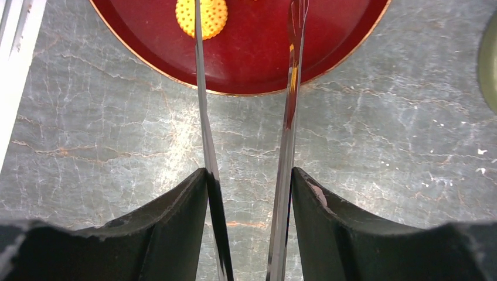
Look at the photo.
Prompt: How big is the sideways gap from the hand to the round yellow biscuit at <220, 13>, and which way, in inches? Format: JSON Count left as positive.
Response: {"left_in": 1.1}

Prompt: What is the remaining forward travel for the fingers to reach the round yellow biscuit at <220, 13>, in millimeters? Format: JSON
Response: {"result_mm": 165}

